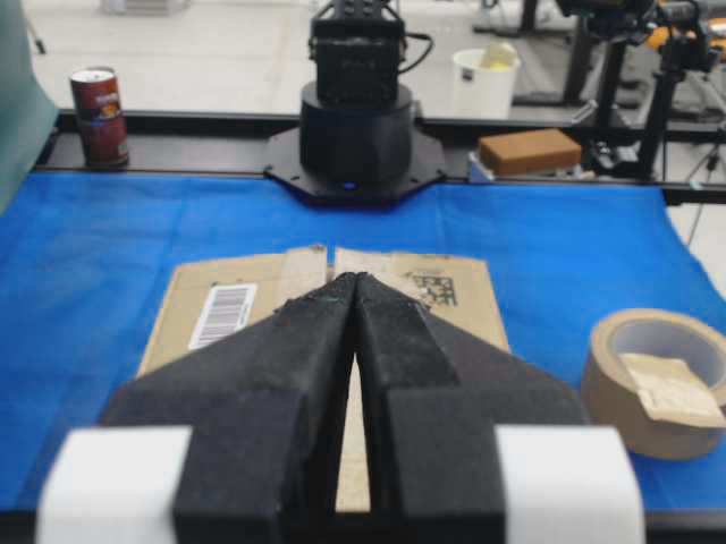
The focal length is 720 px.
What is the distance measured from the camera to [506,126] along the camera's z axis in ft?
2.458

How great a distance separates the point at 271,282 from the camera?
432 mm

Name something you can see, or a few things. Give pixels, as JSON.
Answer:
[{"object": "can", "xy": [100, 113]}, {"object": "brown block", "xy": [530, 151]}, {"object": "white cup", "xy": [487, 79]}]

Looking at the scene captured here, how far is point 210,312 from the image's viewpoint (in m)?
0.406

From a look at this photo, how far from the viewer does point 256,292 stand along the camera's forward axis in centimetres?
42.2

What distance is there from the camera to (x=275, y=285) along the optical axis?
0.429 metres

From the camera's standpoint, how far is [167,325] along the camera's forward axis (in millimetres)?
395
